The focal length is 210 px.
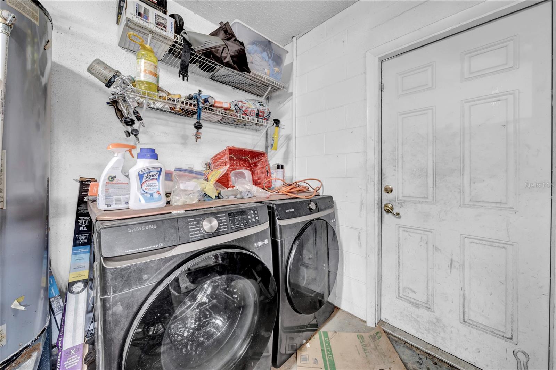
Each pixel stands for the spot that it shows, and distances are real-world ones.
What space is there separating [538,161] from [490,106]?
1.20ft

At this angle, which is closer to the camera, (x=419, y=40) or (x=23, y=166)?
(x=23, y=166)

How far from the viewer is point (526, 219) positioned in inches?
42.9

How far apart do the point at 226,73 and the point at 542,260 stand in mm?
2242

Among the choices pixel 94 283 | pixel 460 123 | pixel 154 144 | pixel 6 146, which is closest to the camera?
pixel 6 146

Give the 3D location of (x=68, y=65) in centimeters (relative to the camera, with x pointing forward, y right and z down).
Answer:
(121, -121, -69)

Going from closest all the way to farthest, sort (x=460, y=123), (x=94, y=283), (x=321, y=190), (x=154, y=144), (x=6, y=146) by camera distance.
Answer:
1. (x=6, y=146)
2. (x=94, y=283)
3. (x=460, y=123)
4. (x=154, y=144)
5. (x=321, y=190)

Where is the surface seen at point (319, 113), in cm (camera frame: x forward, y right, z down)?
(187, 37, -64)

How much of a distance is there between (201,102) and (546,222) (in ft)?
6.66

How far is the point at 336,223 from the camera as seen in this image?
1.77 meters

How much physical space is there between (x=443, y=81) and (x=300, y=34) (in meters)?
1.32

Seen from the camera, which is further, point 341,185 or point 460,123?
point 341,185

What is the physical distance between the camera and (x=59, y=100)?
1179 millimetres

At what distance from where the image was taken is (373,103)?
1.55m

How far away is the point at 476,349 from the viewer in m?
1.23

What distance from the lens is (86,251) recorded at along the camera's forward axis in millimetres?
1183

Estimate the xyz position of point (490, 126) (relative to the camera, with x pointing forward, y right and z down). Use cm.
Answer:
(118, 120, -33)

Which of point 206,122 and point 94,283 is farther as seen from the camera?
point 206,122

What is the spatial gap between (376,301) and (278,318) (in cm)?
88

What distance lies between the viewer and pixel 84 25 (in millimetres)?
1255

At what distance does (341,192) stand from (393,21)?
49.1 inches

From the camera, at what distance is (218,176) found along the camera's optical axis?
1.31 m

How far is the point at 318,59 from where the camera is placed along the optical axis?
188 centimetres
